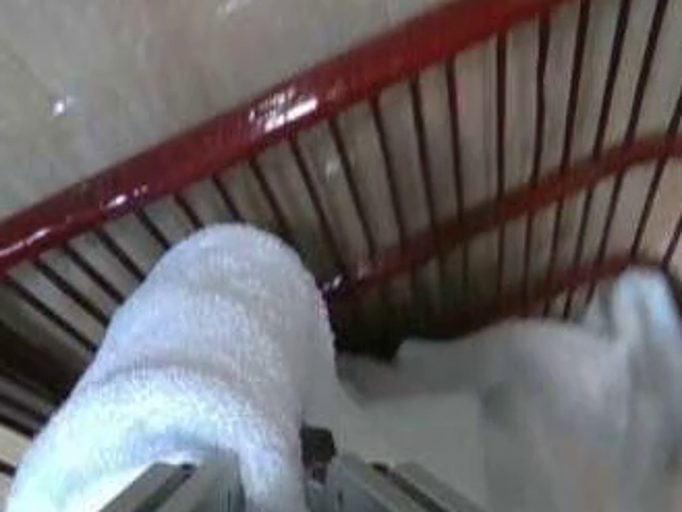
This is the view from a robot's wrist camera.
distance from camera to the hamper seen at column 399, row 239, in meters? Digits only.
0.385
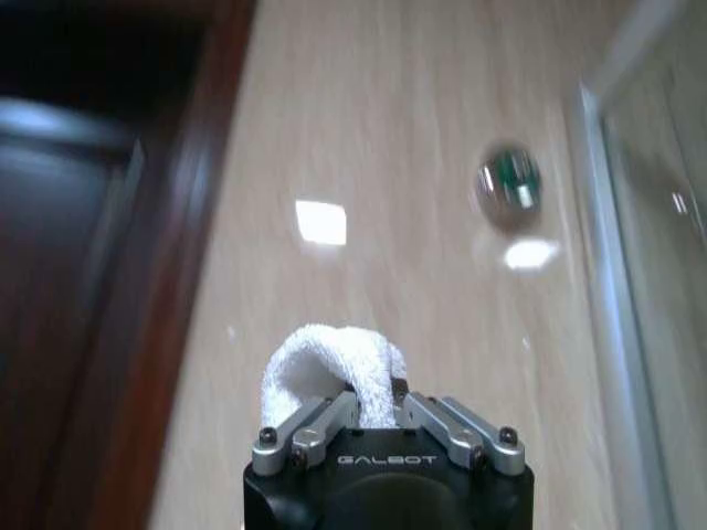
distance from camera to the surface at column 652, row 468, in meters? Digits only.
0.387
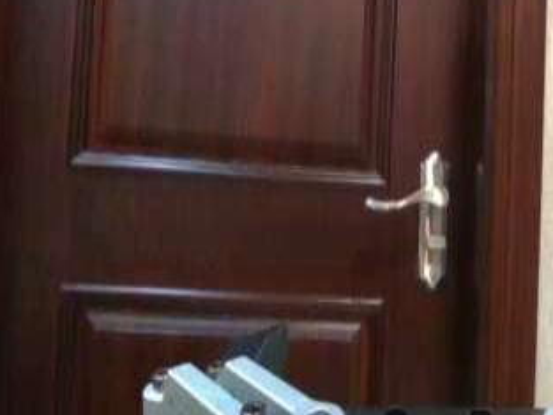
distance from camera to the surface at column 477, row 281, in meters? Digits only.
0.752
